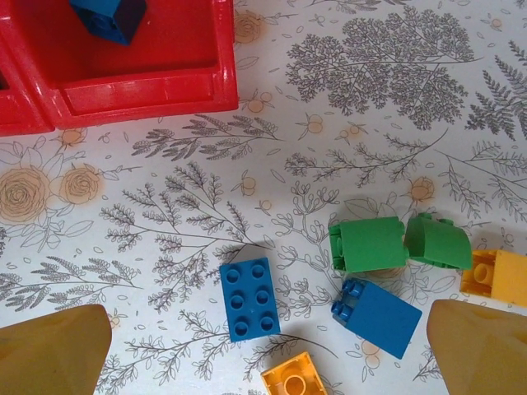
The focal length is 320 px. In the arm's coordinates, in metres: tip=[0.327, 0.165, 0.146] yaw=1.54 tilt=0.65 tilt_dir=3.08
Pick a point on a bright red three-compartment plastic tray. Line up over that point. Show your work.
Bright red three-compartment plastic tray: pixel (140, 86)
Where the gripper would land: (263, 290)
Offset right in the picture ≈ -0.076 m
Offset up in the picture ≈ 0.125 m
Picture right, in the arm's axes = (cos(yaw), sin(yaw)) = (cos(1.54), sin(1.54)) = (0.031, 1.000)
Picture up, in the arm's axes = (-sin(yaw), cos(yaw)) = (-1.000, 0.031)
Move = offset right × picture right + offset up × picture up = -0.076 × (0.031, 1.000) + 0.125 × (-1.000, 0.031) = (-0.127, -0.072) m
New position = tip + move = (0.327, 0.165) + (-0.127, -0.072) = (0.200, 0.093) m
Distance to move = √((-0.127)² + (-0.072)²) = 0.146 m
Lined up before moving (within 0.02 m)? 0.146 ≥ 0.02, so no
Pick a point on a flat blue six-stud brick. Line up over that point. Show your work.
Flat blue six-stud brick: pixel (249, 298)
Where the gripper would land: (263, 290)
Offset right in the picture ≈ -0.009 m
Offset up in the picture ≈ -0.004 m
Picture right, in the arm's axes = (cos(yaw), sin(yaw)) = (cos(1.54), sin(1.54)) = (0.031, 1.000)
Picture up, in the arm's axes = (-sin(yaw), cos(yaw)) = (-1.000, 0.031)
Move = offset right × picture right + offset up × picture up = -0.009 × (0.031, 1.000) + (-0.004) × (-1.000, 0.031) = (0.004, -0.009) m
New position = tip + move = (0.327, 0.165) + (0.004, -0.009) = (0.331, 0.156) m
Distance to move = √(0.004² + (-0.009)²) = 0.010 m
Lined up before moving (within 0.02 m)? 0.010 < 0.02, so yes
